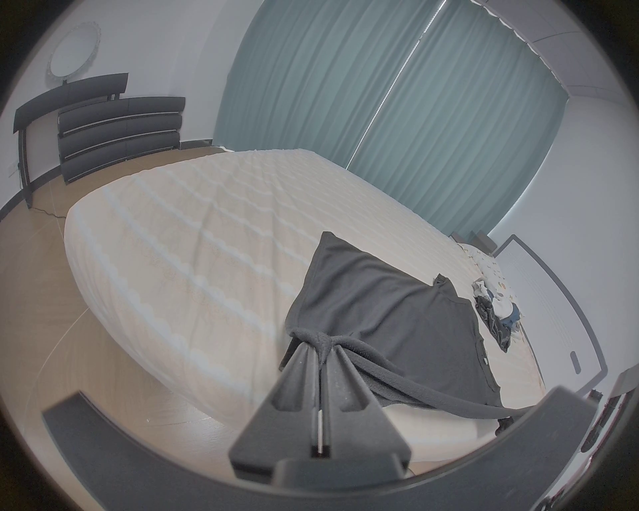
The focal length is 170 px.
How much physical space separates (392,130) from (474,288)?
1.426 m

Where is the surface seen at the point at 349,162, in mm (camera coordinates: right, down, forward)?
(300, -914, 1552)

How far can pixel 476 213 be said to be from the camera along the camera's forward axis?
1432 mm

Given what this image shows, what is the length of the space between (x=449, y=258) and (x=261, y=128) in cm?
217.7

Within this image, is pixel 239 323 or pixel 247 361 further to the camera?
pixel 239 323

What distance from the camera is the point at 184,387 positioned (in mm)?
129

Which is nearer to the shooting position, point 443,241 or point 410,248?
point 410,248

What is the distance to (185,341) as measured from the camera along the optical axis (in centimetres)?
14.7

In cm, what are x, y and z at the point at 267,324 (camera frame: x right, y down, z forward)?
(-6.6, 8.7, 20.6)

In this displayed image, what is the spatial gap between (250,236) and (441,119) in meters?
1.858

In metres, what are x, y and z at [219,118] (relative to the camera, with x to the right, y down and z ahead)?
(-1.307, -1.796, 1.685)

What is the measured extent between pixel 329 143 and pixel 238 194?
1.498 metres

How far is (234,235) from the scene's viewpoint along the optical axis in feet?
0.937

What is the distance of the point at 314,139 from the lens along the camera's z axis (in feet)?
5.024

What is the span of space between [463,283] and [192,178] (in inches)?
41.91

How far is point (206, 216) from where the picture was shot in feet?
0.939

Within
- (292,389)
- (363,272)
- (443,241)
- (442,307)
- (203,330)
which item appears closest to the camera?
(292,389)

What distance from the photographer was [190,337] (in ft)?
0.500

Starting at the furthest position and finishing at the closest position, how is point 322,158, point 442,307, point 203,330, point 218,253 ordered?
point 322,158 > point 442,307 > point 218,253 > point 203,330

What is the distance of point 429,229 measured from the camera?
1.083 meters

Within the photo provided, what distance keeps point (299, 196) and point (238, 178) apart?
7.40 inches

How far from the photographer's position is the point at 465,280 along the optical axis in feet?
2.311

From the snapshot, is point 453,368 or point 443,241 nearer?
point 453,368
